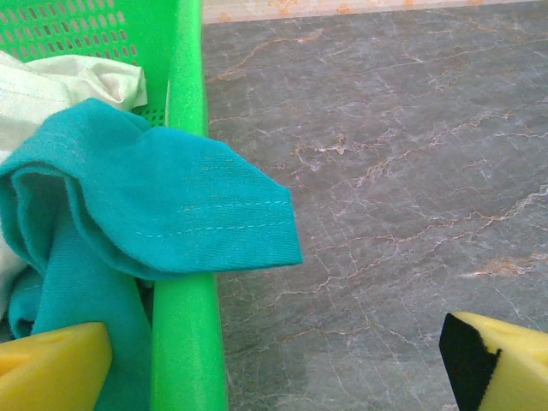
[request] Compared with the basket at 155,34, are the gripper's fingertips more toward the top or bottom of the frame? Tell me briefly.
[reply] The gripper's fingertips are closer to the bottom edge than the basket at 155,34.
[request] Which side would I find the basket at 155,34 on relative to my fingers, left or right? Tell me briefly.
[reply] Left for the basket at 155,34.
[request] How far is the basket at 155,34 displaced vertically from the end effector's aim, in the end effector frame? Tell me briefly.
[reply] Offset is 7.9 centimeters up.
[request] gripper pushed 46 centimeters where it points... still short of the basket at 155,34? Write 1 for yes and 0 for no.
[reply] 0
